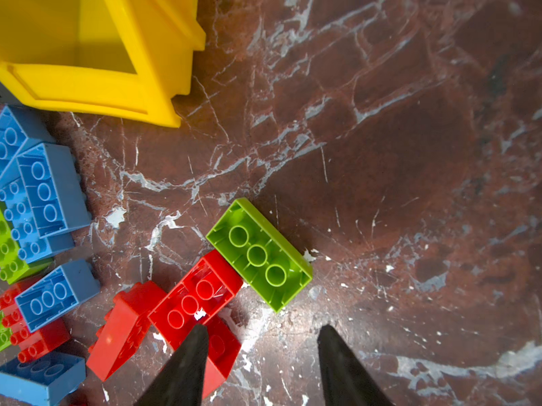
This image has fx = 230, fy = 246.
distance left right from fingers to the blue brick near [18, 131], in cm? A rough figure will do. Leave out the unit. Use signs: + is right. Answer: -19
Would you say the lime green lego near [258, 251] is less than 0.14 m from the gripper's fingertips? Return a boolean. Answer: true
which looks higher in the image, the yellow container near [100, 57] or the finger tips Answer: the yellow container near [100, 57]
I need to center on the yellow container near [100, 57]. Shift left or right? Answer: left
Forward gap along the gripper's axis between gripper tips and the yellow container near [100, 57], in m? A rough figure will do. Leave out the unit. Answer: 0.14
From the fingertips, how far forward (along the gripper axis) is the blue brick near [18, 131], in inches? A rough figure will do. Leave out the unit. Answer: 5
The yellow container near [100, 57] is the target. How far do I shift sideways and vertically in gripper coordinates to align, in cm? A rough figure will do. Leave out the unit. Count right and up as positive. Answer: -13, 10
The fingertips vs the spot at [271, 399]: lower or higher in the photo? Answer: higher
